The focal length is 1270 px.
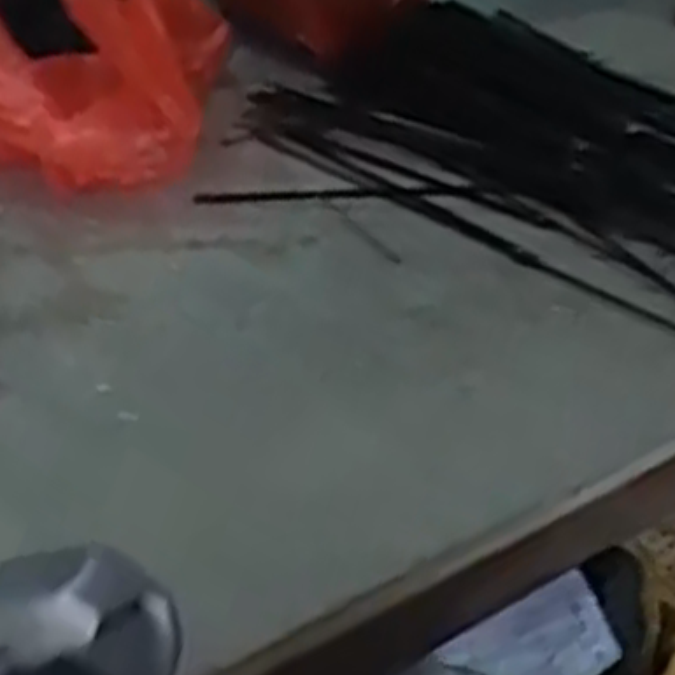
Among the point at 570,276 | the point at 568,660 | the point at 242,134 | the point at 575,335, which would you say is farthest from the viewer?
the point at 568,660

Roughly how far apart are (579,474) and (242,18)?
0.648m

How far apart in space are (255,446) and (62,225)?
0.262 meters

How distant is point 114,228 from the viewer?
0.702m

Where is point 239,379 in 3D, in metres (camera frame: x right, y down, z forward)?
(-0.043, 0.018, 0.550)

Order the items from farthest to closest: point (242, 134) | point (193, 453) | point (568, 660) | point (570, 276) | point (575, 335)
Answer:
1. point (568, 660)
2. point (242, 134)
3. point (570, 276)
4. point (575, 335)
5. point (193, 453)

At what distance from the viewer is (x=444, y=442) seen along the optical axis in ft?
1.685

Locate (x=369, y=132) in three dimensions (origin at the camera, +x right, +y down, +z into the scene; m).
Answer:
(0.021, -0.136, 0.855)

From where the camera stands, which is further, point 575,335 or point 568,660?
point 568,660

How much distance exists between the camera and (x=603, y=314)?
648 millimetres

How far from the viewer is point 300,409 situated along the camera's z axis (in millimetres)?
534

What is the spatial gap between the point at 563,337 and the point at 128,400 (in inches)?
8.55

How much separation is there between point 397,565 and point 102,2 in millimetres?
406

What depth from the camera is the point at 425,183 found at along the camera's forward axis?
802 mm

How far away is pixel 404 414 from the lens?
0.538m

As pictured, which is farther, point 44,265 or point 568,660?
point 568,660

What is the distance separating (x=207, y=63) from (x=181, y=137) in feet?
0.696

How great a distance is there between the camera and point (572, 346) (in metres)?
0.612

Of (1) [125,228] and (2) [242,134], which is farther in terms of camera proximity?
(2) [242,134]

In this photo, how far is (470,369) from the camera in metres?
0.566

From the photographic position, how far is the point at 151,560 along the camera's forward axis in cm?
45.8

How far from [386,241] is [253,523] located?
274 millimetres

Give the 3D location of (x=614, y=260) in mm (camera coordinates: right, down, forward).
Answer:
(153, -42, 704)
